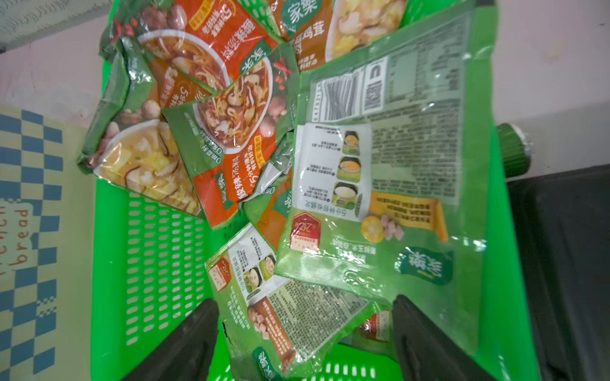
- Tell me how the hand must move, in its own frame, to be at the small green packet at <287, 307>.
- Left 13 millimetres, down 65 millimetres and forward 46 millimetres
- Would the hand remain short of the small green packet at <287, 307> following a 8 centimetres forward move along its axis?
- No
